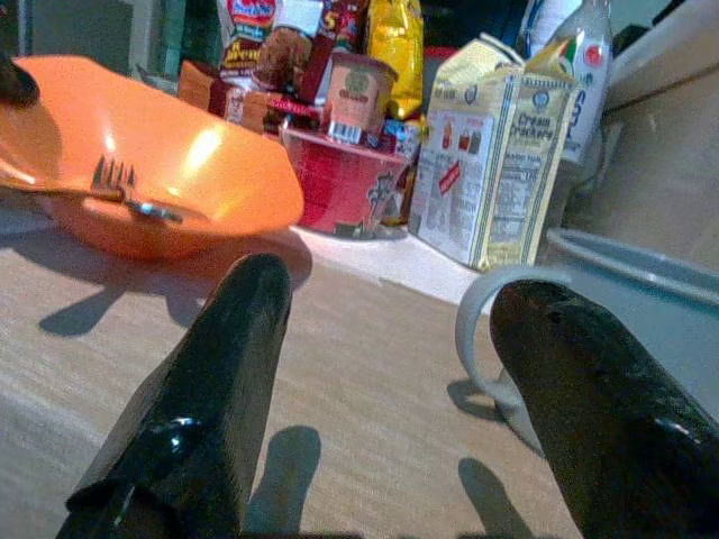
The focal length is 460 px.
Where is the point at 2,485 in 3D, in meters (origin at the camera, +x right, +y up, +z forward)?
(-0.114, -0.072, 0.145)

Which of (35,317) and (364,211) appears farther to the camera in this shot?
(364,211)

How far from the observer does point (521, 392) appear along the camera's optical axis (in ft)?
0.32

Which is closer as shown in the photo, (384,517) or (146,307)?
(384,517)

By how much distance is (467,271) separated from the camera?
1.416 ft

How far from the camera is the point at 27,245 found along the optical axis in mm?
237

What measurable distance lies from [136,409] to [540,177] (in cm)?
42.4

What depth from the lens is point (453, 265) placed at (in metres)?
0.44

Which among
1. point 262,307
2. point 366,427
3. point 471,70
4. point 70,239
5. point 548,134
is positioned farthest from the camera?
point 471,70

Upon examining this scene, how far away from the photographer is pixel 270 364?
0.09 meters

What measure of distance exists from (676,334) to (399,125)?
420 mm

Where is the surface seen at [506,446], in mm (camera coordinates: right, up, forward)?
(58, -71, 175)

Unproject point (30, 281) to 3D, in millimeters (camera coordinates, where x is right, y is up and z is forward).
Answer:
(-149, -8, 204)

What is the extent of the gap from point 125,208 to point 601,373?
0.18 meters

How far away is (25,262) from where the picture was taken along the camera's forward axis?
220 millimetres

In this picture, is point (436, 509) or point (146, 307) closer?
point (436, 509)

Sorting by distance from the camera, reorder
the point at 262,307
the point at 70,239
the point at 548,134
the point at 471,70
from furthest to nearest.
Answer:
the point at 471,70 > the point at 548,134 > the point at 70,239 > the point at 262,307

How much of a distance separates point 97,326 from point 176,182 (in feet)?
0.48

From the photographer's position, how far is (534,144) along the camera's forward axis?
0.41 metres

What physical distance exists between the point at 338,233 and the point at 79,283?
24.5cm

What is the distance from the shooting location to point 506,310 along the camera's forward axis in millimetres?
102

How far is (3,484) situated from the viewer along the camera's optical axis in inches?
5.71

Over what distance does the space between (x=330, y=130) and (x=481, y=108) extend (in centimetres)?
14.2
